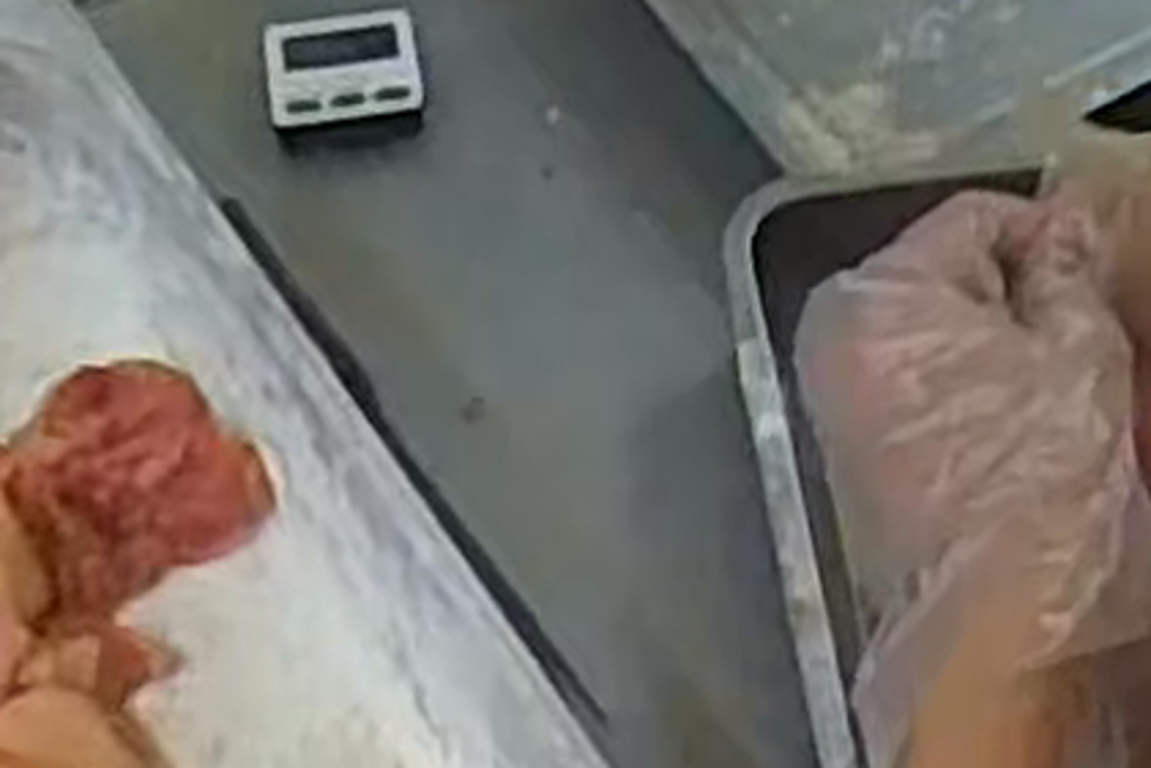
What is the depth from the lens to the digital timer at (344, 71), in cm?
99.6
